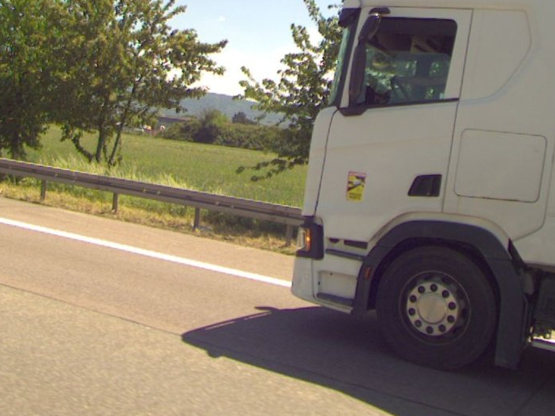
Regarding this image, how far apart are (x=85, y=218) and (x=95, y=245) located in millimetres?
3643

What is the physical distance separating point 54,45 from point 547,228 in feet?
57.4

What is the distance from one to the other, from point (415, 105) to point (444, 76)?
0.51m

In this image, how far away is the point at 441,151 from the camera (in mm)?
6595

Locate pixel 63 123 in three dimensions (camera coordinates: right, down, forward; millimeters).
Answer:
(-6282, -2377, 22246)

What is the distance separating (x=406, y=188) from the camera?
6.74 m

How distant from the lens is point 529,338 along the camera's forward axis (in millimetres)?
6231

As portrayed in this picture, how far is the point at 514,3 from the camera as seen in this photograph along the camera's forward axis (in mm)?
6371

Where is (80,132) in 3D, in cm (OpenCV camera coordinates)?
(-657, -243, 2541)

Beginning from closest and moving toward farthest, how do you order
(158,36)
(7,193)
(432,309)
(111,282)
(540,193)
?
(540,193), (432,309), (111,282), (7,193), (158,36)

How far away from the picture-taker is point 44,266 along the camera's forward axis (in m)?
8.77

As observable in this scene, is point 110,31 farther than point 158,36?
No

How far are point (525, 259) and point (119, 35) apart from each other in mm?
18002

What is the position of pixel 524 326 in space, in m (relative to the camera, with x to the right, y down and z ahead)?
(1.88, 0.86, 6.26)

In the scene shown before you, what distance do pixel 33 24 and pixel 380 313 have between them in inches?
774

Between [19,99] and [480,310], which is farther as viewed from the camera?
[19,99]

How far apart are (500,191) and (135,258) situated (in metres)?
5.45

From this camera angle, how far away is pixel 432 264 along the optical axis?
6767 millimetres

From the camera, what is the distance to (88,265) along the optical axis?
30.2 feet

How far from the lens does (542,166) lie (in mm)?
6265

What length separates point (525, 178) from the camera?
6.30 meters

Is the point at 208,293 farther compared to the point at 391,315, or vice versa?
the point at 208,293

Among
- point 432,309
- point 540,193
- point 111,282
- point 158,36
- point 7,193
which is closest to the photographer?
point 540,193
